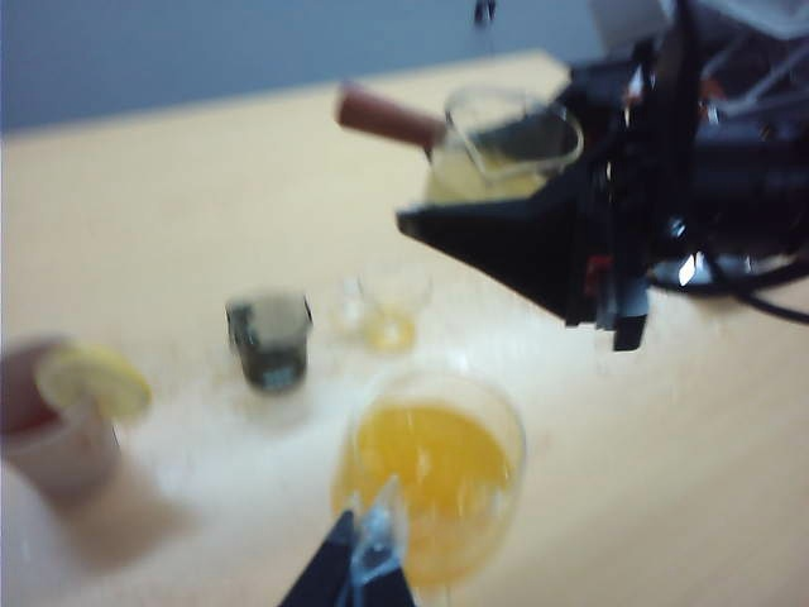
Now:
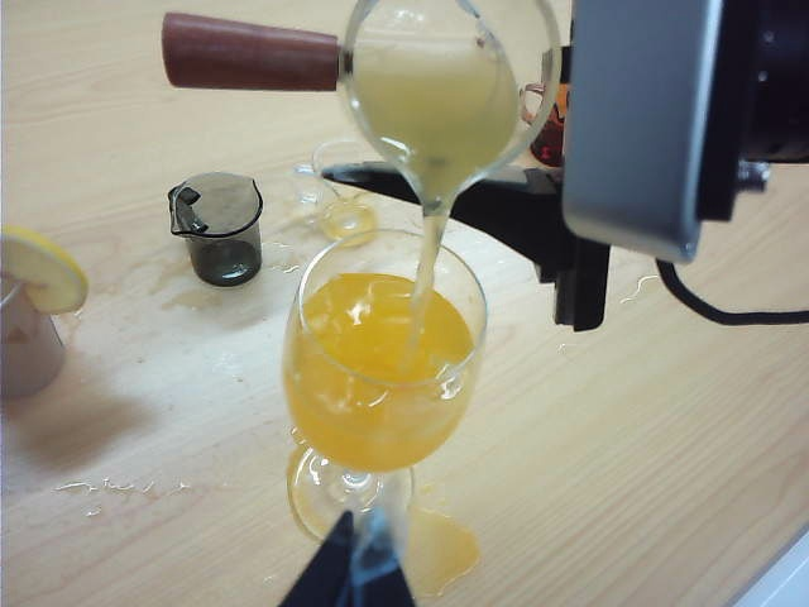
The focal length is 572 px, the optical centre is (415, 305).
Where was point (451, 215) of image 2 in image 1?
moved
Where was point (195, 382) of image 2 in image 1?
[238, 485]
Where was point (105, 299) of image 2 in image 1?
[162, 406]
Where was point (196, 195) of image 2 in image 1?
[250, 308]
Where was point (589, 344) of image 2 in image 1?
[624, 453]
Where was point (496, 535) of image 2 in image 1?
out of view
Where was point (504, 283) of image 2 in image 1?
[537, 390]
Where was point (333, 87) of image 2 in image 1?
moved
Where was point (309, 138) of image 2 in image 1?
[352, 254]
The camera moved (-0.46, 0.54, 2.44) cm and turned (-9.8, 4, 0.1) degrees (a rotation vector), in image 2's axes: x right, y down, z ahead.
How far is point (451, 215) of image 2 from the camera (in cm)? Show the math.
Match in image 1: it moved, so can't triangulate
Depth ≈ 18.7 cm
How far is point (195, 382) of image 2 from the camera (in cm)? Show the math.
Match in image 1: (238, 485)
Lens distortion: small
Without the rotation = (238, 485) rotated by (9.8, -4, -0.1) degrees = (201, 385)
Parallax in x = 201 - 195 = 6 px, too small to triangulate
Depth ≈ 37.7 cm
